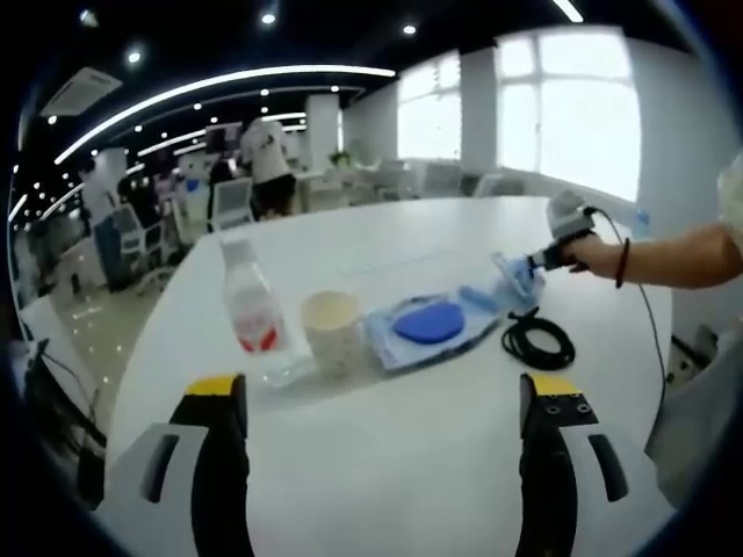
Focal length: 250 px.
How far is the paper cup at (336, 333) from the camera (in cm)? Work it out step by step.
True span ≈ 5.4 cm
Edge pixels: (305, 335), (357, 332)
Span in pixels = √((357 - 305)² + (335 - 332)²) = 52 px
Distance from the camera = focal length · true span / span in pixels = 250 · 5.4 / 52 = 26.0 cm
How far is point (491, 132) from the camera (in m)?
2.38
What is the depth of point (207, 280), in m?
0.48
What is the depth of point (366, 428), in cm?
20.6
